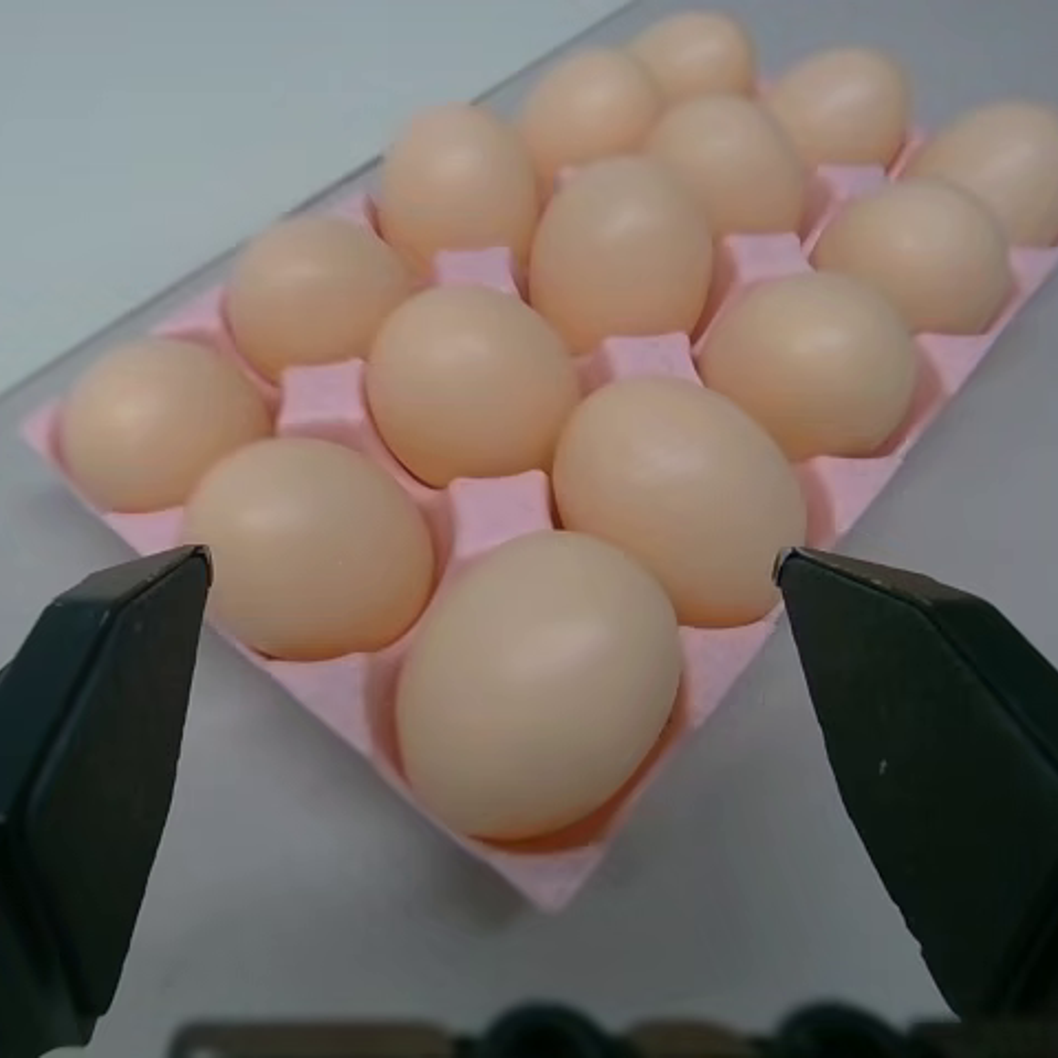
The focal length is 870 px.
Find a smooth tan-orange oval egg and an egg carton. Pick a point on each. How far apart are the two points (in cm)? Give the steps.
Smooth tan-orange oval egg: pixel (541, 671), depth ≈ 11.2 cm
Egg carton: pixel (316, 402), depth ≈ 16.4 cm
Gap across the image ≈ 5.5 cm
Depth gap = 16.4 - 11.2 = 5.2 cm
Total distance = √(gap across the image² + depth gap²) = √(5.5² + 5.2²) = 7.6 cm
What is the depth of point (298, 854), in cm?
13.7
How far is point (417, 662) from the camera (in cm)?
12.6
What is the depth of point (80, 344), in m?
0.215
